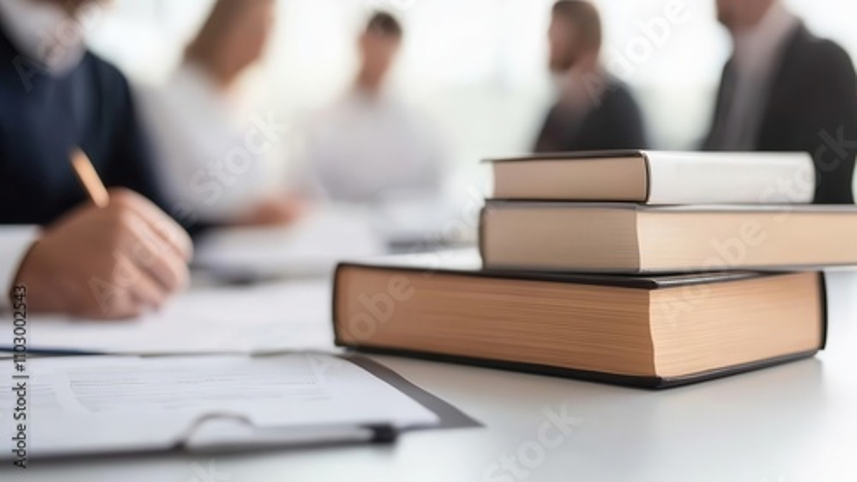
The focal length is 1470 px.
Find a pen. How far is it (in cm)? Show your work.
Position in the image: (89, 179)
Opposite edges: (72, 150), (105, 206)
Size in the image = sqrt((105 - 72)**2 + (206 - 150)**2) = 65 px
True size ~ 4.8 cm
Distance from the camera = focal length * true size / size in the image = 1470 * 4.8 / 65 = 108.6 cm
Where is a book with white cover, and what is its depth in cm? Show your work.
Position in the image: (655, 179)
Opposite edges: (494, 175), (813, 179)
Size in the image = sqrt((813 - 494)**2 + (179 - 175)**2) = 319 px
True size ~ 17.4 cm
Distance from the camera = focal length * true size / size in the image = 1470 * 17.4 / 319 = 80.2 cm
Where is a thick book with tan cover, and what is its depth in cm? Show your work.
Position in the image: (580, 318)
Opposite edges: (333, 307), (823, 328)
Size in the image = sqrt((823 - 333)**2 + (328 - 307)**2) = 490 px
True size ~ 27.0 cm
Distance from the camera = focal length * true size / size in the image = 1470 * 27.0 / 490 = 81.0 cm
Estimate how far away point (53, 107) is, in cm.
156.5
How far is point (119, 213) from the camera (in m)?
1.061
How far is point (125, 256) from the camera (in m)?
1.060
